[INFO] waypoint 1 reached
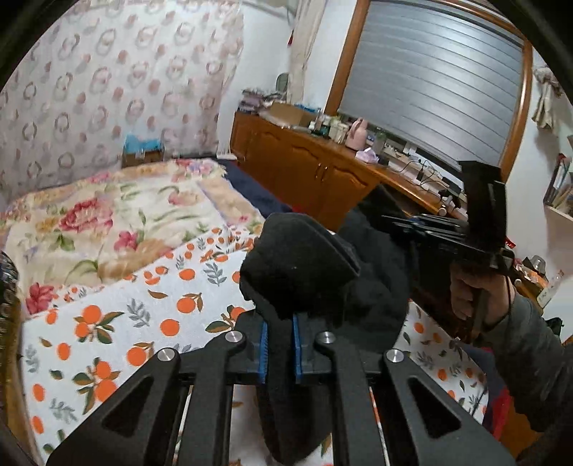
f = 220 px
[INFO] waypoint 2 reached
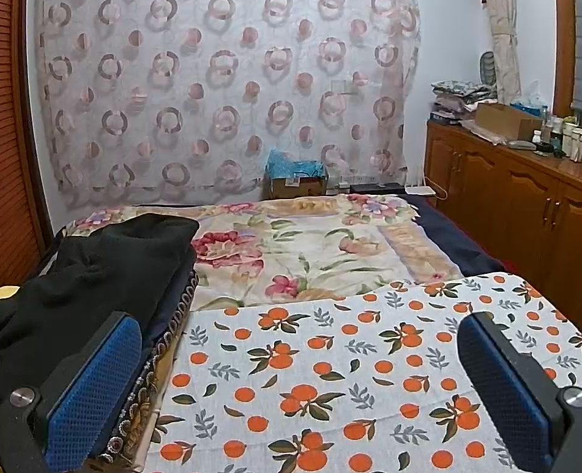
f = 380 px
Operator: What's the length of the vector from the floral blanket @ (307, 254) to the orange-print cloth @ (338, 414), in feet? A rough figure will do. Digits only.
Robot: 3
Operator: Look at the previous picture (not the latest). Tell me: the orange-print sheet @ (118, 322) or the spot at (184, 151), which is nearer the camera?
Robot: orange-print sheet @ (118, 322)
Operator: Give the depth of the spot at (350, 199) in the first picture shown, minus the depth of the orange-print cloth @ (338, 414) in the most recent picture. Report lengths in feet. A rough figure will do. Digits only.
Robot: 3
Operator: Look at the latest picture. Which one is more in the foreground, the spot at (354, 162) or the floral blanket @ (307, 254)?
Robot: floral blanket @ (307, 254)
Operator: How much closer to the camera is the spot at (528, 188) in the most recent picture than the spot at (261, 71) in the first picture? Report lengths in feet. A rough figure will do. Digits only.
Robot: 1
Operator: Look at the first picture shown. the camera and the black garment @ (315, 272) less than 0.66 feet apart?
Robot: Yes.
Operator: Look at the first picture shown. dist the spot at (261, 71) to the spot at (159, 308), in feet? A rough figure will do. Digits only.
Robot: 8
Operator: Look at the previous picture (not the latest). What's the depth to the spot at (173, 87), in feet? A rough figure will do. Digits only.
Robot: 4
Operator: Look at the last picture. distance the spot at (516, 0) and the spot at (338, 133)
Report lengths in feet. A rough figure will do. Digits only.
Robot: 5
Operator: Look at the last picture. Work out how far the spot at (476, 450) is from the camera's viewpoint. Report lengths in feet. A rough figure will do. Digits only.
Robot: 1
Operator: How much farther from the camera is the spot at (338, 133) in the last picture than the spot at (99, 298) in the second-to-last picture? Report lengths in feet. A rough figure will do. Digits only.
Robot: 7
